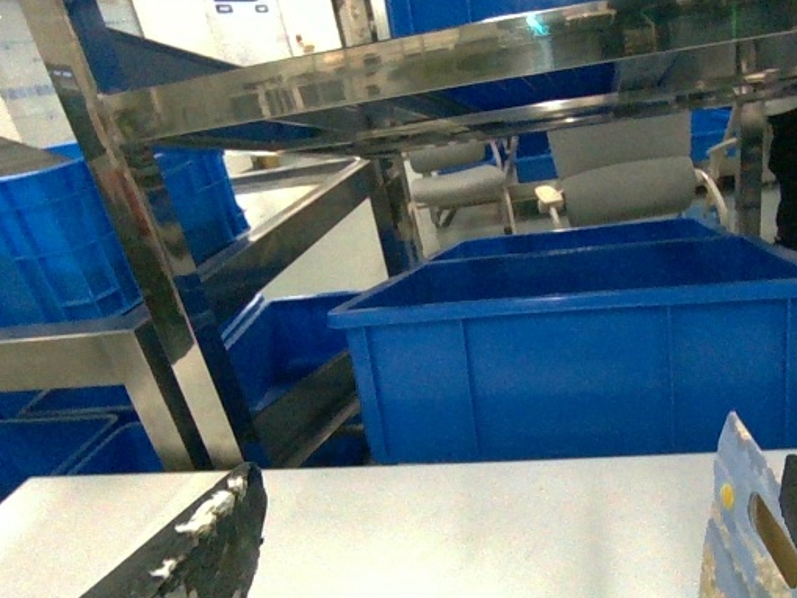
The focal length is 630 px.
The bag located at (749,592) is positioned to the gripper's right.
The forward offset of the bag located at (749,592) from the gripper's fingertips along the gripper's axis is 11.7 cm.
